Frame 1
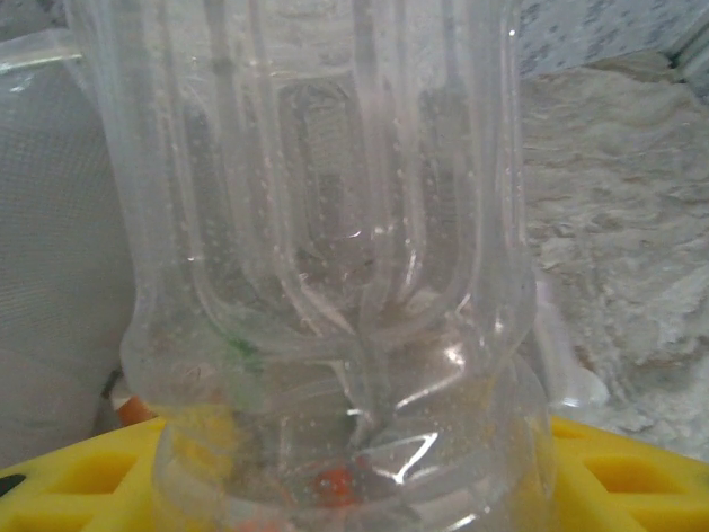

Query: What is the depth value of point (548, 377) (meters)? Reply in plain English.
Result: Looks like 0.438m.
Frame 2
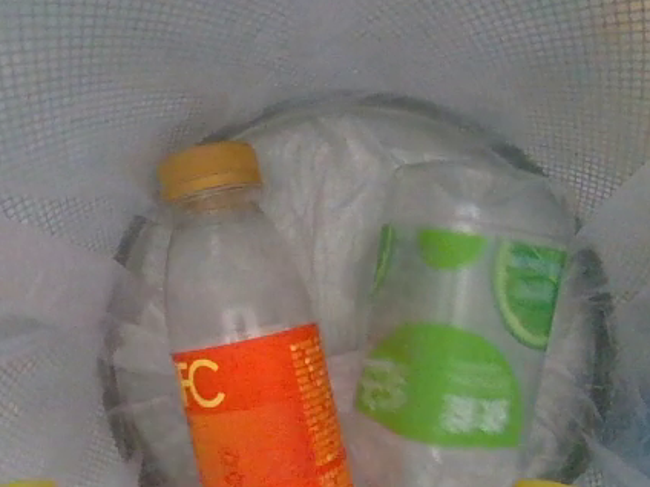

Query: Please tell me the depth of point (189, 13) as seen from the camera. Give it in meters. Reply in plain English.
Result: Approximately 0.155m.
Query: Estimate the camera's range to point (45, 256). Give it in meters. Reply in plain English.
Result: I'd estimate 0.178m.
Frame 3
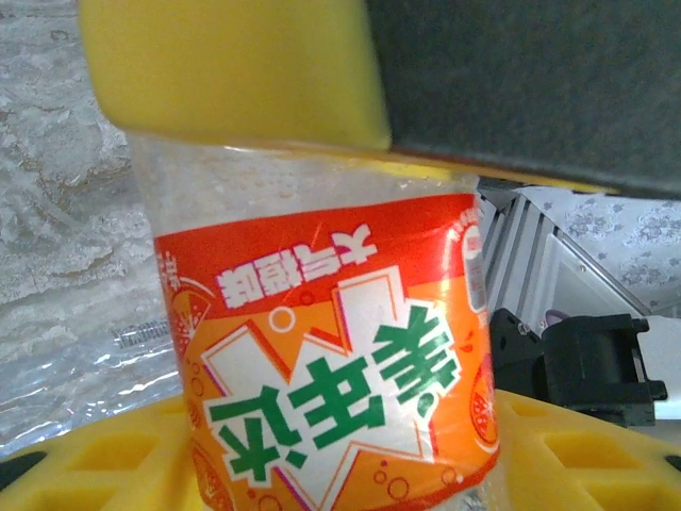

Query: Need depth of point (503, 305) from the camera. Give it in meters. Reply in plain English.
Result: It's roughly 0.484m from the lens.
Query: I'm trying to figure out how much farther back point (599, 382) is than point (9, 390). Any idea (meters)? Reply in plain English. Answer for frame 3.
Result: Around 0.056m, I think.
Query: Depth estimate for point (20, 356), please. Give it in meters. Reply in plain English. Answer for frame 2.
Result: Estimated at 0.180m.
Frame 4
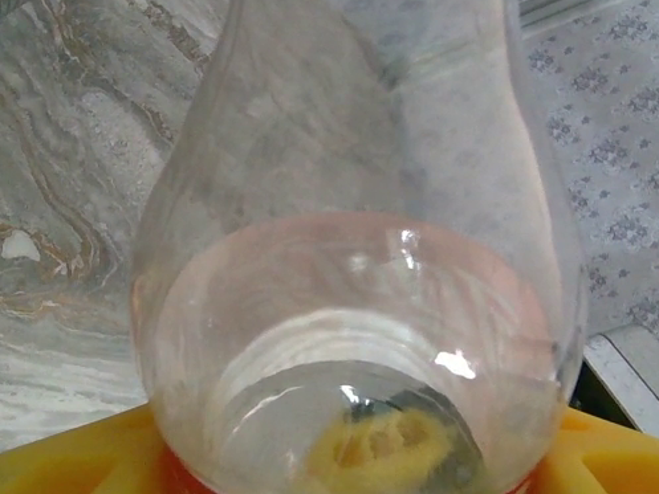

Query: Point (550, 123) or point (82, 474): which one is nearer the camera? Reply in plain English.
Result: Point (82, 474) sits closer.
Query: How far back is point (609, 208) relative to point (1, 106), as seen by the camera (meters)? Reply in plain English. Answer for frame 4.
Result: Point (609, 208) sits 0.419m further back.
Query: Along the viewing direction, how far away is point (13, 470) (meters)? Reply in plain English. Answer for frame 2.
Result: About 0.175m.
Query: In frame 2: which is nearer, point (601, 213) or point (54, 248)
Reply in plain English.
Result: Going with point (54, 248).
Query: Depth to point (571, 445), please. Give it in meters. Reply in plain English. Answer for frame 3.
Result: It's 0.069m away.
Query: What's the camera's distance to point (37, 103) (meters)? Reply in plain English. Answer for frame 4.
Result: Depth: 0.329m.
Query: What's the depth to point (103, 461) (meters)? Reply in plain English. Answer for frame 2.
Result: Roughly 0.239m.
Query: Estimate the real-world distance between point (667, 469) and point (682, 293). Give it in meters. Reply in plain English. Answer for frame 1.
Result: My estimate is 0.547m.
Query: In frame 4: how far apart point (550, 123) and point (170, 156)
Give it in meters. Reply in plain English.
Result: That's roughly 0.603m.
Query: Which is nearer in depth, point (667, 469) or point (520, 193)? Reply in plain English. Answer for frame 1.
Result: Point (667, 469) is nearer.
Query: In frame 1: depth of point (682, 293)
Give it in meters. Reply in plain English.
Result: Estimated at 0.500m.
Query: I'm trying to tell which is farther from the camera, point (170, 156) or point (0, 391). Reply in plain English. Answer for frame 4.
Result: It would be point (170, 156).
